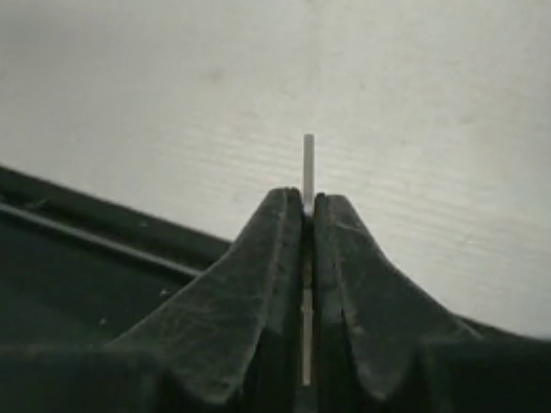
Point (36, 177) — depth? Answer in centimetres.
about 38.5 cm

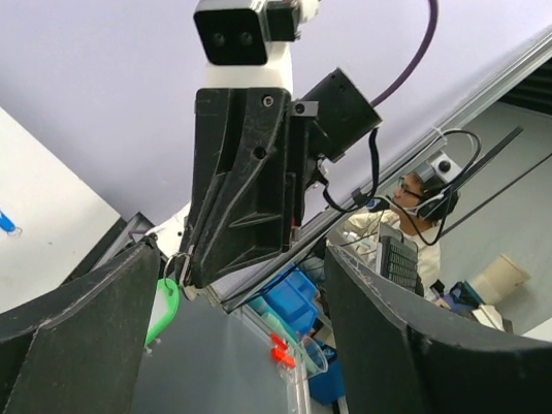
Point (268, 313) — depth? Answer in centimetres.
about 110.6 cm

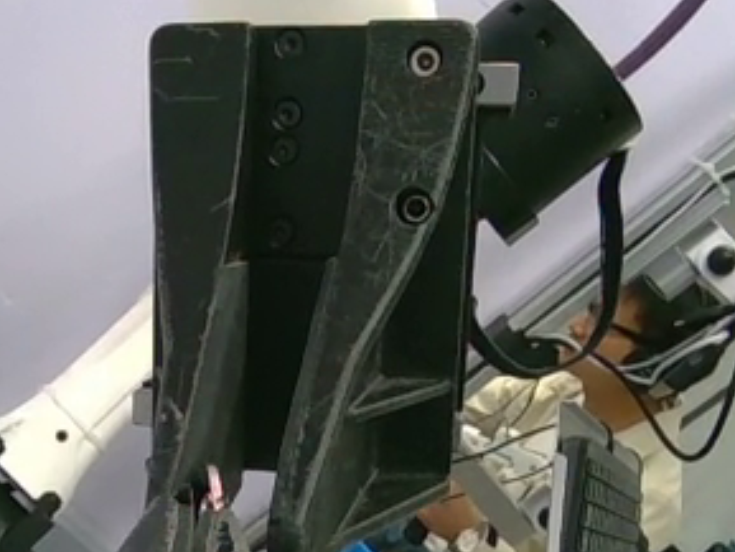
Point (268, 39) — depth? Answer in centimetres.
about 22.3 cm

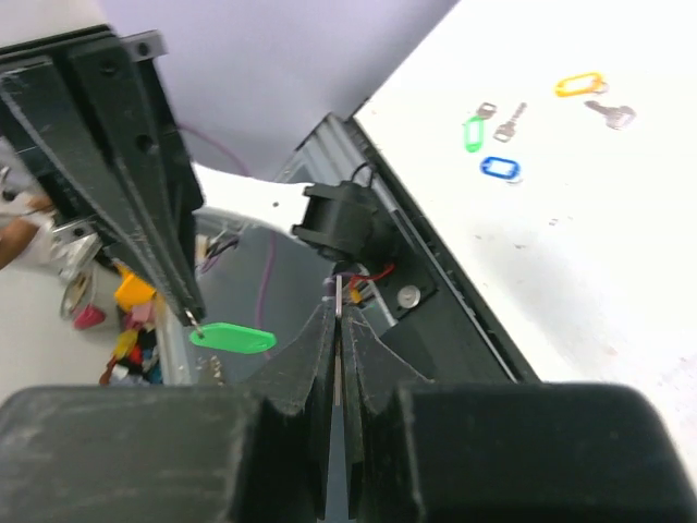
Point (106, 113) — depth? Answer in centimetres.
about 18.0 cm

